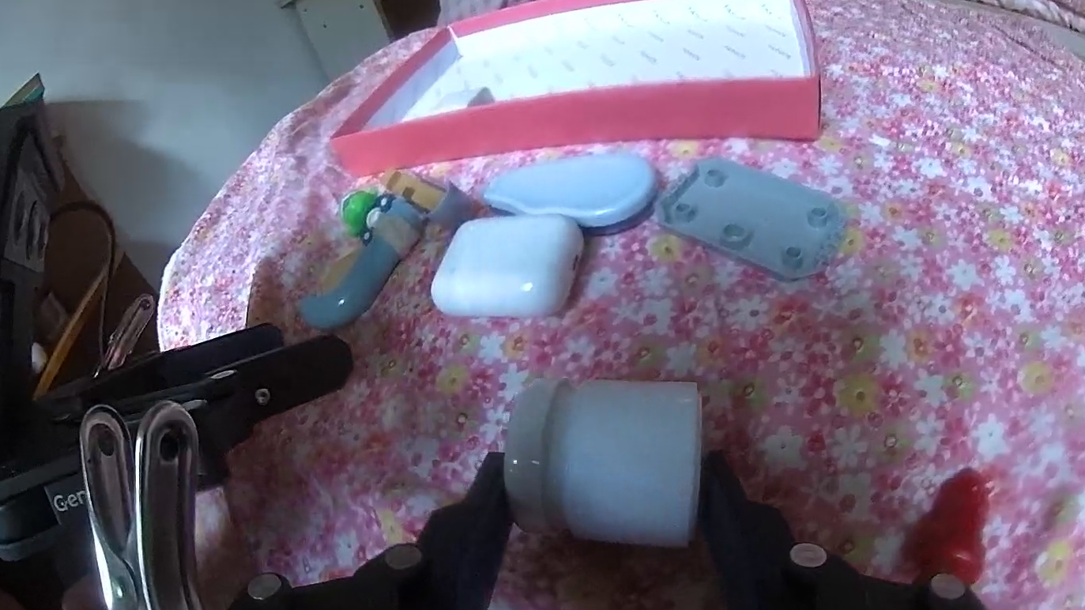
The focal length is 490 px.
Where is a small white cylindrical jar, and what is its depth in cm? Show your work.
Location: (608, 464)
Edges: (504, 460), (700, 465)
Apparent span = sqrt((700 - 504)^2 + (465 - 460)^2) = 196 px
Actual span ≈ 4.2 cm
Distance from the camera = focal length * actual span / apparent span = 490 * 4.2 / 196 = 10.5 cm
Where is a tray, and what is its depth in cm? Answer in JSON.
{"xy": [576, 127], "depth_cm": 21.5}
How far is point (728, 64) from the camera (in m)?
0.238
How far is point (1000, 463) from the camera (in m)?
0.105
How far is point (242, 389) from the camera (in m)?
0.108
